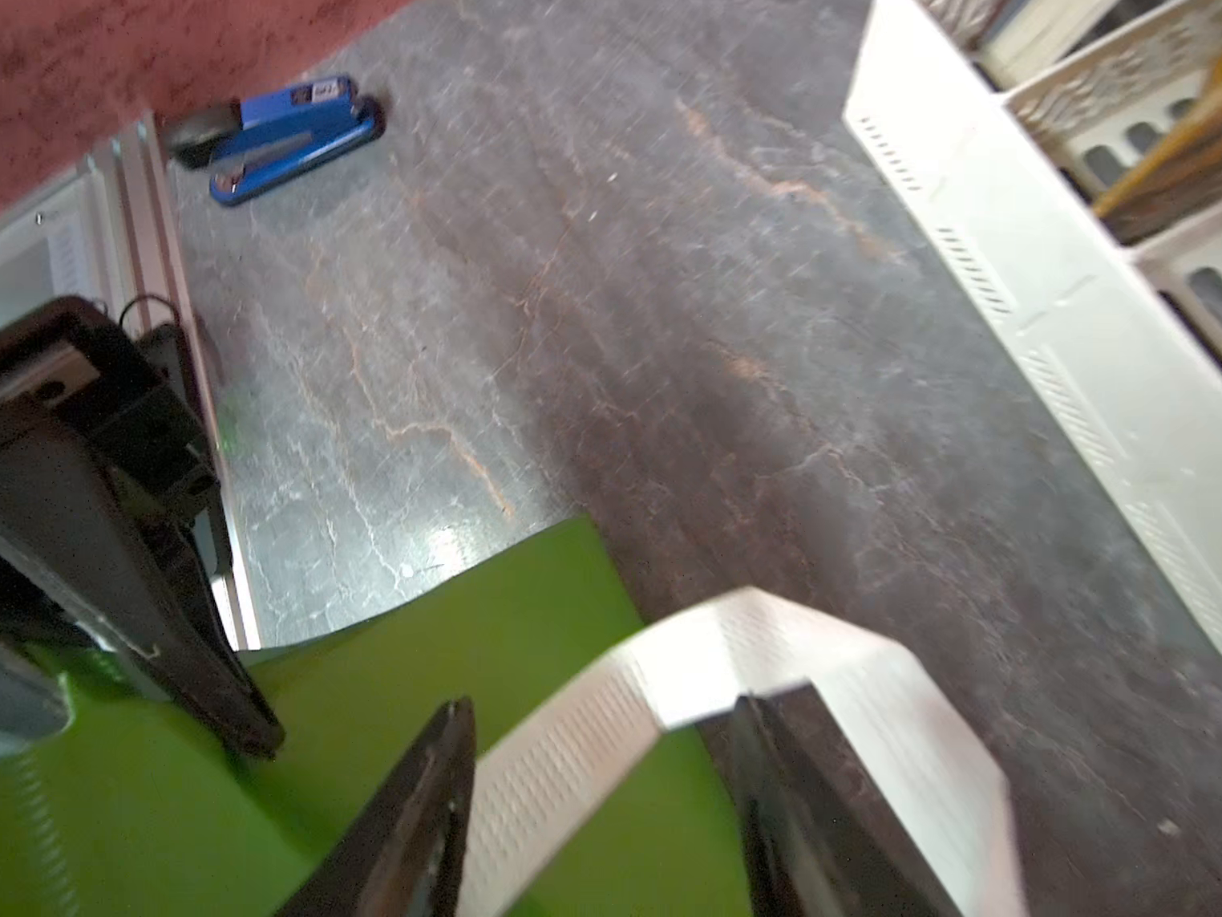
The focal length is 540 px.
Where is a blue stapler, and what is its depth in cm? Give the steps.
Location: (260, 139)
Opposite edges: (192, 168), (362, 94)
Apparent span = sqrt((362 - 192)^2 + (168 - 94)^2) = 185 px
True span ≈ 14.2 cm
Distance from the camera = focal length * true span / apparent span = 540 * 14.2 / 185 = 41.4 cm
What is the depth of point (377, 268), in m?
0.402
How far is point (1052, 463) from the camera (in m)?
0.277
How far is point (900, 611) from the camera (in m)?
0.280
